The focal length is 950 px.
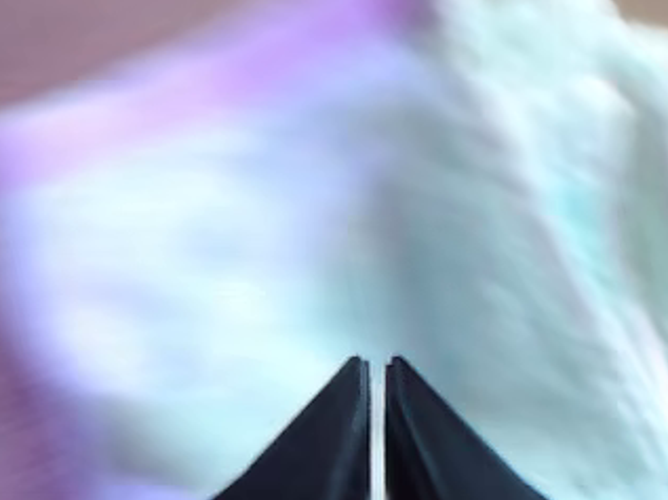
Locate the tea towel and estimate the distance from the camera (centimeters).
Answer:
[367, 243], 18.7 centimeters

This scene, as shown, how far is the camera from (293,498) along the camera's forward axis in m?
0.09

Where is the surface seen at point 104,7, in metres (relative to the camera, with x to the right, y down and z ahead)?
(-0.049, -0.052, 0.203)

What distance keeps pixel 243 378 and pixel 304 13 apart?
0.07m

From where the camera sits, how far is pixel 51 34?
20.4 cm

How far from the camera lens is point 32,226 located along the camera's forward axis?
0.662 feet

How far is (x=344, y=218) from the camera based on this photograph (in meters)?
0.19

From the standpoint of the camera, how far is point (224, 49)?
0.20m

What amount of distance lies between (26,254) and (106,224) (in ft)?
0.06

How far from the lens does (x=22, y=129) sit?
0.20m

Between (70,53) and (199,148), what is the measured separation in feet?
0.12

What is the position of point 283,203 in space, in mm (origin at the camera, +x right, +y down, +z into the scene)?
(-10, -9, 192)

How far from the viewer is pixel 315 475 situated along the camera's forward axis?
0.10 metres

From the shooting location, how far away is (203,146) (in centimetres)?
19.6

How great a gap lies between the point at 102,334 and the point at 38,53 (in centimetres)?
6.2
